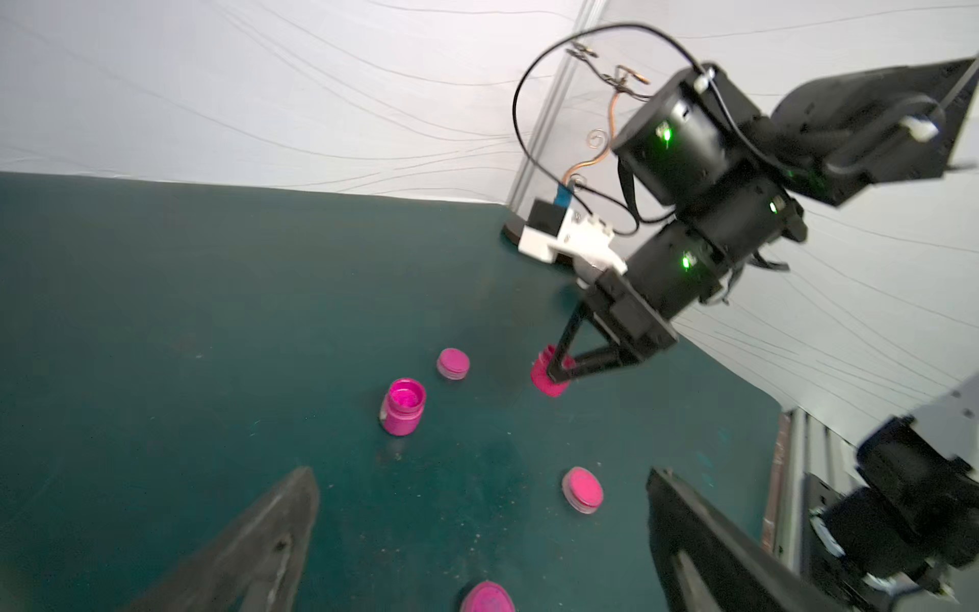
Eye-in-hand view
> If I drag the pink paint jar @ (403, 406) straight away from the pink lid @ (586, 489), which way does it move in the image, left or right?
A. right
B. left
B
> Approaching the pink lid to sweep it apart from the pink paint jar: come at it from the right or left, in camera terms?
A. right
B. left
B
